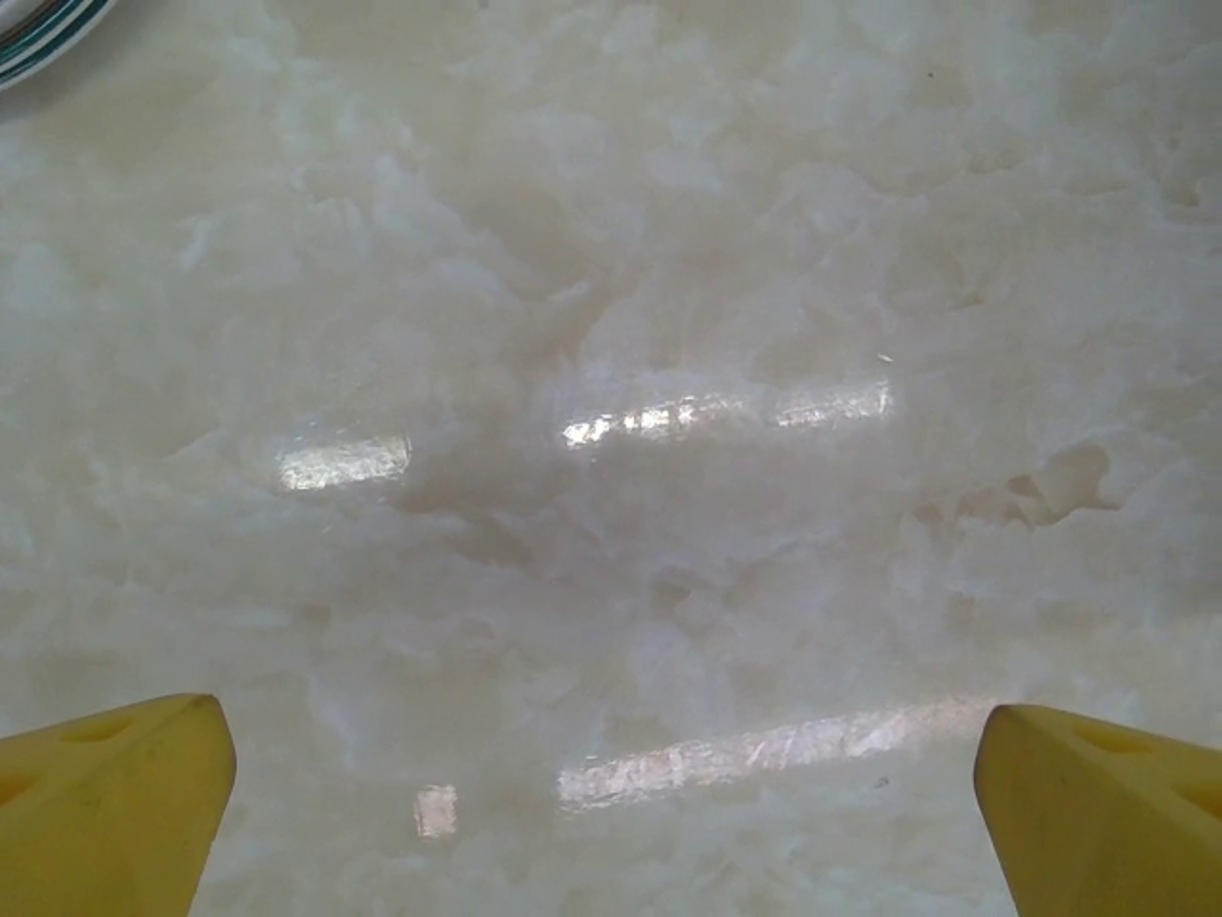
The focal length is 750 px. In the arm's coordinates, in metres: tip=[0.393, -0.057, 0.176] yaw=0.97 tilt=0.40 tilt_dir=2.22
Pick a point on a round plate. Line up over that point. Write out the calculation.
Round plate: pixel (48, 37)
Spot straight below the gripper: (541, 528)
Error right in the image: about -0.132 m
Error up in the image: about 0.140 m
Image right, in the arm's axes = (cos(yaw), sin(yaw)) = (cos(0.97), sin(0.97)) = (0.565, 0.825)
Image up, in the arm's axes = (-sin(yaw), cos(yaw)) = (-0.825, 0.565)
Move = error right * image right + error up * image up = -0.132 * (0.565, 0.825) + 0.140 * (-0.825, 0.565) = (-0.190, -0.030) m
New position = tip + move = (0.393, -0.057) + (-0.190, -0.030) = (0.203, -0.087) m
Length of the move = sqrt((-0.190)^2 + (-0.030)^2) = 0.192 m
Lined up before moving (within 0.02 m)? 0.192 >= 0.02, so no
